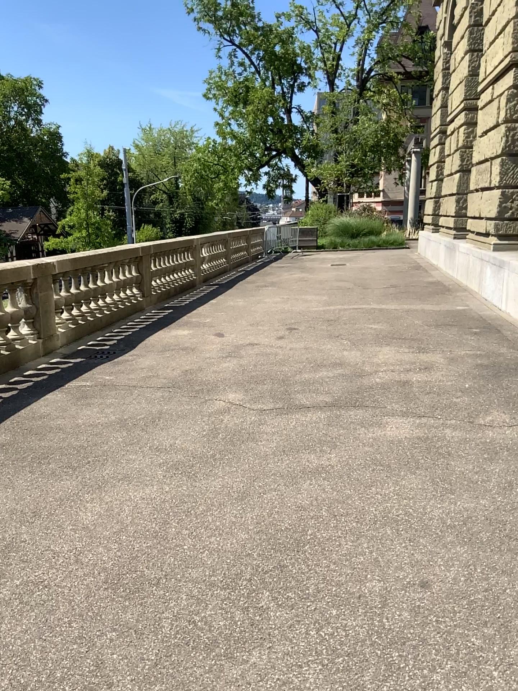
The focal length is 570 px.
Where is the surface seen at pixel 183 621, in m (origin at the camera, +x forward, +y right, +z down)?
(2.14, -0.28, 1.05)

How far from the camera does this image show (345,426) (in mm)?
4000

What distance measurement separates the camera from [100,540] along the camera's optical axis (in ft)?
8.86

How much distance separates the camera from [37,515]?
2967 mm

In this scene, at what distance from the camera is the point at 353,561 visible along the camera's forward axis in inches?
97.1

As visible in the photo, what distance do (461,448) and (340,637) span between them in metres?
1.93

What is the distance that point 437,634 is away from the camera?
2.04 m

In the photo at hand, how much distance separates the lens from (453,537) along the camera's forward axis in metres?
2.65

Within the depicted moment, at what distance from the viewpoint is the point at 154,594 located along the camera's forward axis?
230 centimetres

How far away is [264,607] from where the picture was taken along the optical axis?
2.19 metres

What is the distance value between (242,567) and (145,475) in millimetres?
1098

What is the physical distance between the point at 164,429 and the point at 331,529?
1705 mm

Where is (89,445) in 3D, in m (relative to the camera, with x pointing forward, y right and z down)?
(3.86, -1.14, 0.72)

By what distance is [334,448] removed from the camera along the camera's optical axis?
143 inches

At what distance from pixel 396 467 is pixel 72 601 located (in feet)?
6.30

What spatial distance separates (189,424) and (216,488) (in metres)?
1.07

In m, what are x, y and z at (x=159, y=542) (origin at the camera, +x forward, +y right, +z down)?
(2.66, -0.46, 0.95)
